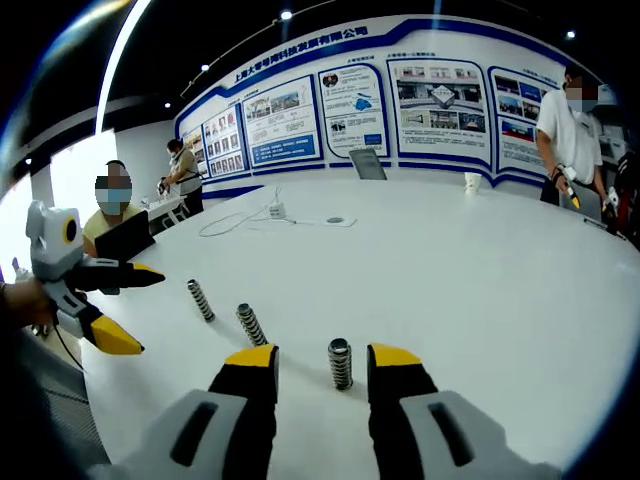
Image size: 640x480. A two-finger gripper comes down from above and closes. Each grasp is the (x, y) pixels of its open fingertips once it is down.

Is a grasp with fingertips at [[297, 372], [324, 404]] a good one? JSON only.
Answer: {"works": false, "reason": "misses"}

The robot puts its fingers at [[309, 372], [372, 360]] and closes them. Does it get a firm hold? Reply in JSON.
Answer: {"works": true}

